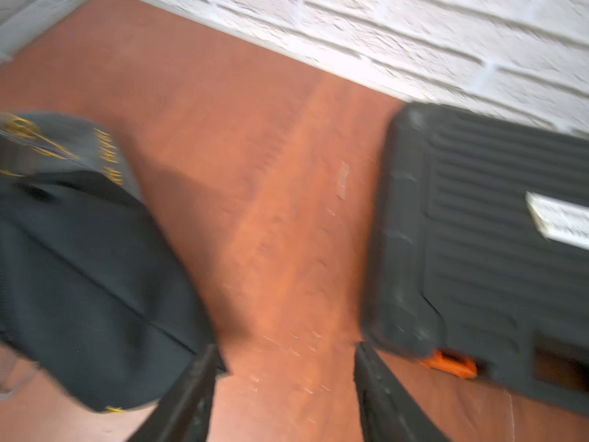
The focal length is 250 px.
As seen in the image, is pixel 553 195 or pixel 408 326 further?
pixel 553 195

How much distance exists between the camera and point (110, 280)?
186mm

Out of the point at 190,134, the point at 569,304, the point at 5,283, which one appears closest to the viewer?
the point at 5,283

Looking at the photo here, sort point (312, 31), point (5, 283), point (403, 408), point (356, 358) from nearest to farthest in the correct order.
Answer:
1. point (403, 408)
2. point (356, 358)
3. point (5, 283)
4. point (312, 31)

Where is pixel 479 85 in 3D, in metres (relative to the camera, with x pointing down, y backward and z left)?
(-0.192, -0.383, -0.280)

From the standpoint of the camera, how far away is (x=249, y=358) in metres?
0.258

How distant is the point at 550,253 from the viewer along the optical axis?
229 mm

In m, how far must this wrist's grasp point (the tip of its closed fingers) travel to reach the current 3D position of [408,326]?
0.145

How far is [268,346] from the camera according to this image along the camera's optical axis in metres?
0.263

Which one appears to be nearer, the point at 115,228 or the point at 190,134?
the point at 115,228

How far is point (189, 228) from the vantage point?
0.997ft

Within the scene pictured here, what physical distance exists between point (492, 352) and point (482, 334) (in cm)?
1.3

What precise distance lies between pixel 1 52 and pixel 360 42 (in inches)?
23.59

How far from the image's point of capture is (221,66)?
0.414m

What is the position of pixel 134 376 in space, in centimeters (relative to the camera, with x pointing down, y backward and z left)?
(11.4, -19.3, 12.6)

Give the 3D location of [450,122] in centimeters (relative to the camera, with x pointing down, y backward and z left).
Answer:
(-10.4, -28.4, -17.6)

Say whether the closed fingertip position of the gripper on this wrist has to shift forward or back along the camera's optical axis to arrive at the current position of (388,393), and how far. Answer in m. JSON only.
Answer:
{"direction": "back", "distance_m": 0.021}

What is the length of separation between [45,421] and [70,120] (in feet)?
0.938

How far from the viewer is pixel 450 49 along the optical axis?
362mm

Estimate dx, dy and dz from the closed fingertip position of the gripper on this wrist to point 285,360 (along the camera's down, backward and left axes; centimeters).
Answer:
(8.5, -16.4, 0.8)

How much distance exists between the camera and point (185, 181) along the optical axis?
32.7 cm

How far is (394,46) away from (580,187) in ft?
0.948

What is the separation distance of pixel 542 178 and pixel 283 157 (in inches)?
11.30

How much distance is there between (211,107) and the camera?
0.377 metres

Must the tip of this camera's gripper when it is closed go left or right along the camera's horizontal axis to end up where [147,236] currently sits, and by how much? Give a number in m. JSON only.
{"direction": "left", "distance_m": 0.129}

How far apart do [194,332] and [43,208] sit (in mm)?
143

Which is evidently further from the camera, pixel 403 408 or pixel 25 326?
pixel 25 326
